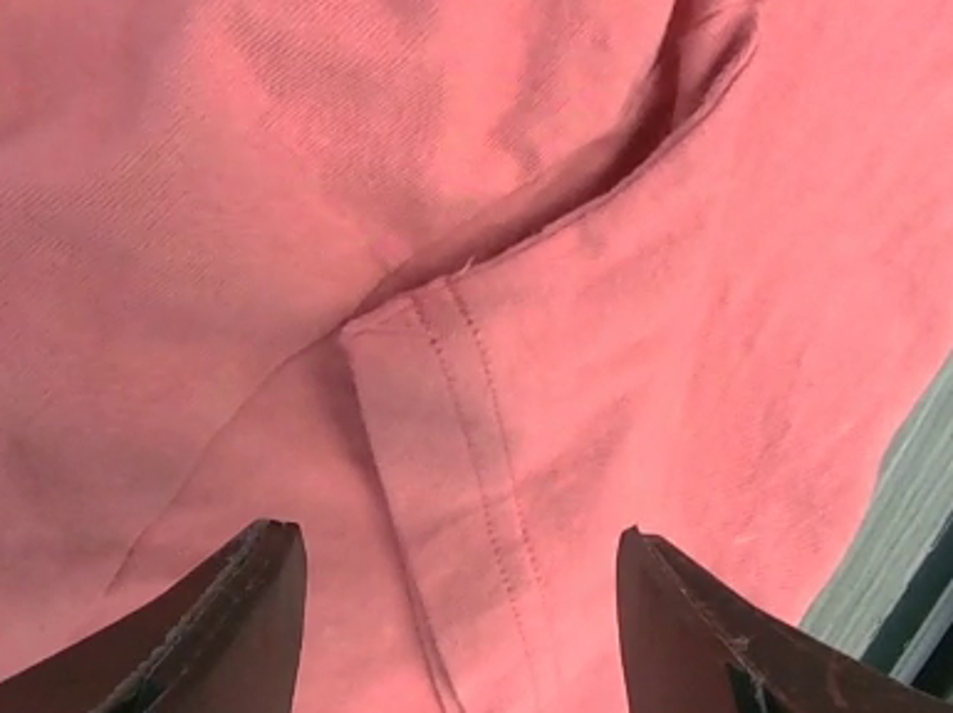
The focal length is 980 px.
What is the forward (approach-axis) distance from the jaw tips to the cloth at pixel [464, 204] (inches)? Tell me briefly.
About 2.2 in, forward only.

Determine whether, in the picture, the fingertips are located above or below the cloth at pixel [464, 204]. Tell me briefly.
In the picture, the fingertips are below the cloth at pixel [464, 204].

